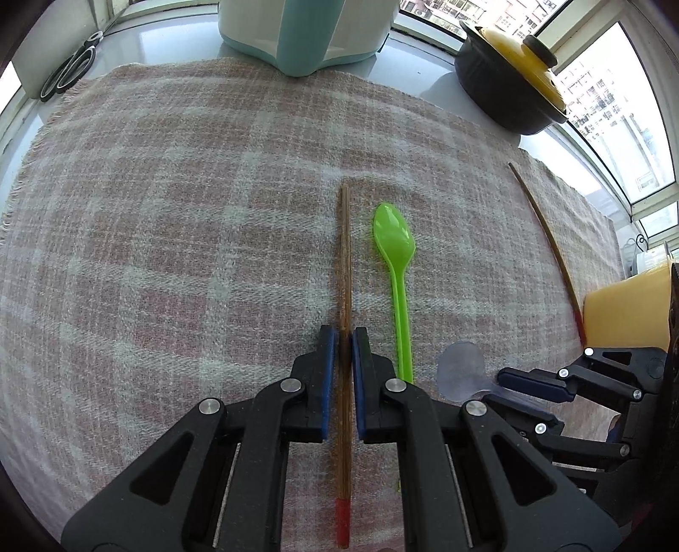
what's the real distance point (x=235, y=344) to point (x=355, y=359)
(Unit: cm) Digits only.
5.8

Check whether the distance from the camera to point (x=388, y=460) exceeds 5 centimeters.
Yep.

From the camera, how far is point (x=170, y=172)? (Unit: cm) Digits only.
12.1

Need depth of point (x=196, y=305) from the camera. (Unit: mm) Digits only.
111

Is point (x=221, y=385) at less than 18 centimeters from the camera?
Yep.

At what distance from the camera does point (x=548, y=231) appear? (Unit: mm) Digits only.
202

